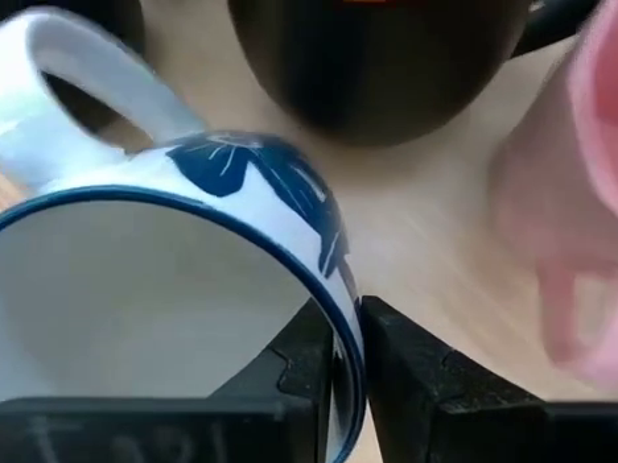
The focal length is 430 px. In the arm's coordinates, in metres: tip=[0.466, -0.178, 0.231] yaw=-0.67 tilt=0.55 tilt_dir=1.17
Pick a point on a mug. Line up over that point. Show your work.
Mug: pixel (130, 284)
Going straight down, the gripper lands at: (347, 313)
Gap right in the picture ≈ -0.060 m
Gap up in the picture ≈ 0.008 m
Picture right, in the arm's axes = (cos(yaw), sin(yaw)) = (cos(-0.67), sin(-0.67)) = (0.784, -0.621)
Picture up, in the arm's axes = (-sin(yaw), cos(yaw)) = (0.621, 0.784)
Move = gap right · picture right + gap up · picture up = -0.060 · (0.784, -0.621) + 0.008 · (0.621, 0.784) = (-0.042, 0.044) m
Goal = tip + move = (0.466, -0.178) + (-0.042, 0.044) = (0.424, -0.134) m
Distance to move = √((-0.042)² + 0.044²) = 0.061 m
Already lined up (within 0.02 m)? 0.061 ≥ 0.02, so no
